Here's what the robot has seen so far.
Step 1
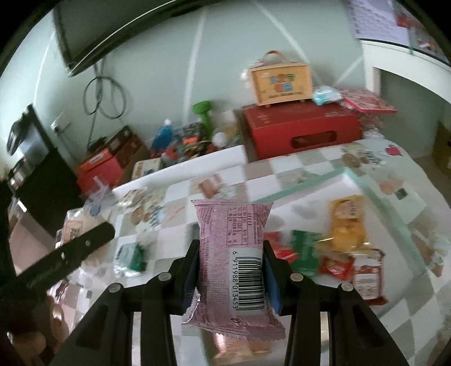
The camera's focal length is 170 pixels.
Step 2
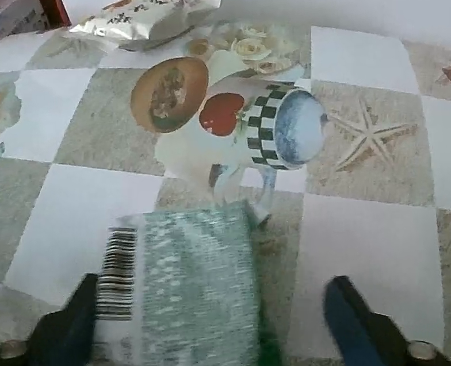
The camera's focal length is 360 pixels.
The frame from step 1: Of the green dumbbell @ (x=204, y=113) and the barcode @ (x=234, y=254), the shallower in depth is the barcode.
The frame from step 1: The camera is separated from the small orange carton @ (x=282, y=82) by 443 mm.
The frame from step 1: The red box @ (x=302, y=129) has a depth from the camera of 403 mm.
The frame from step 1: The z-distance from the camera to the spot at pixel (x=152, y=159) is 541 mm.
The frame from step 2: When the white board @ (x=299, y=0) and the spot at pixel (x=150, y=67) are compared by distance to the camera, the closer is the spot at pixel (x=150, y=67).
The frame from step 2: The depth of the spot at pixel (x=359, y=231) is 135 mm.
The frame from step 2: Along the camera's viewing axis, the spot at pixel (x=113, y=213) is 147 mm out.
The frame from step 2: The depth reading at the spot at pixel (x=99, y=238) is 141 mm.
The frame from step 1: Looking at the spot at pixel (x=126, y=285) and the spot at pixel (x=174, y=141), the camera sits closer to the spot at pixel (x=126, y=285).
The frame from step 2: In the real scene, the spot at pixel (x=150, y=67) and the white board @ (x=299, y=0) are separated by 117 mm, point to point.
